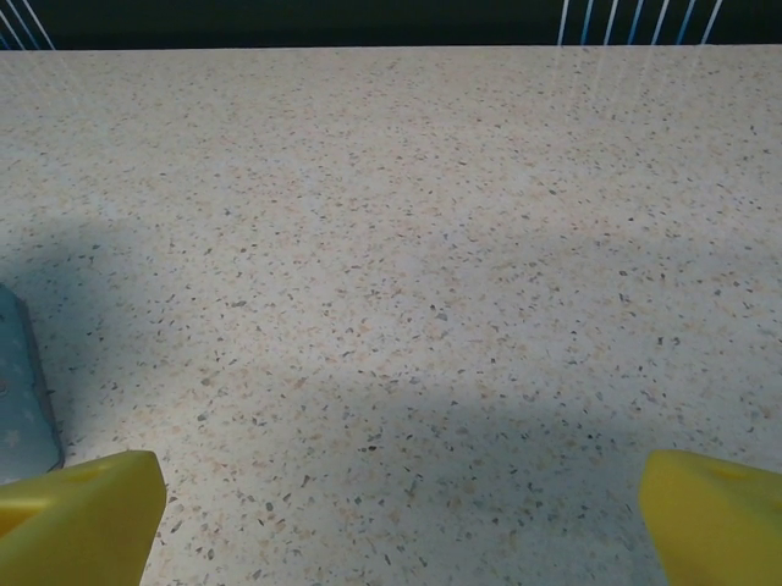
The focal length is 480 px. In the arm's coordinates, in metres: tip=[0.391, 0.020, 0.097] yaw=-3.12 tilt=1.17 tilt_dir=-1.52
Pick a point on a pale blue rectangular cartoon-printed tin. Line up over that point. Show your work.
Pale blue rectangular cartoon-printed tin: at (31, 448)
Going straight down, the gripper lands at: (418, 571)
Error right in the image ~ -0.151 m
Error up in the image ~ 0.042 m
Image right, in the arm's axes = (cos(yaw), sin(yaw)) = (cos(-3.12), sin(-3.12)) = (-1.000, -0.022)
Image up, in the arm's axes = (-sin(yaw), cos(yaw)) = (0.022, -1.000)
Move = error right * image right + error up * image up = -0.151 * (-1.000, -0.022) + 0.042 * (0.022, -1.000) = (0.152, -0.039) m
New position = tip + move = (0.391, 0.020) + (0.152, -0.039) = (0.543, -0.019) m
Length of the move = sqrt(0.152**2 + (-0.039)**2) = 0.157 m
Lined up already (within 0.02 m)? 0.157 >= 0.02, so no
